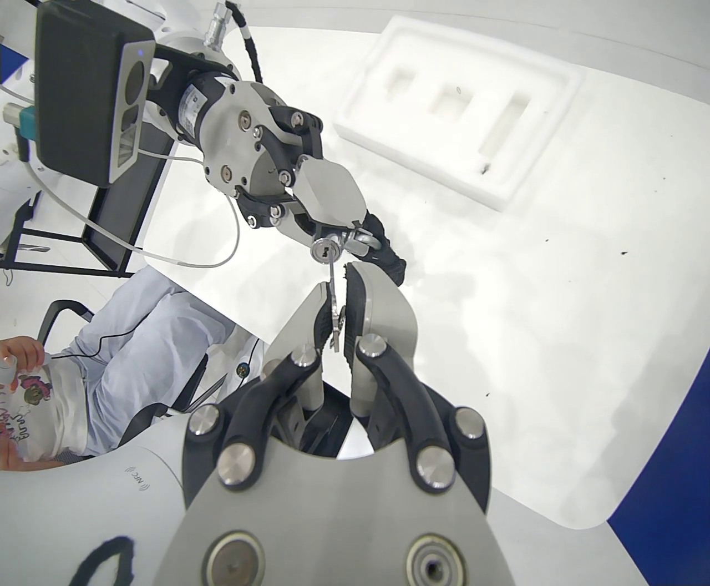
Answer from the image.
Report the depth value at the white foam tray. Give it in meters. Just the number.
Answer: 0.377
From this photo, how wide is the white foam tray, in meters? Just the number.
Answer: 0.222
